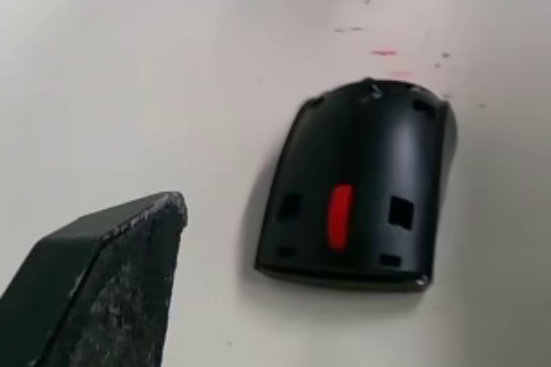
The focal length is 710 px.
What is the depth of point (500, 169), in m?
0.261
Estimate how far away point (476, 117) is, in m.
0.286
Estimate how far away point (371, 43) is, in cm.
33.8
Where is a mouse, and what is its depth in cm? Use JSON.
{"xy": [367, 151], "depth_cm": 23.2}
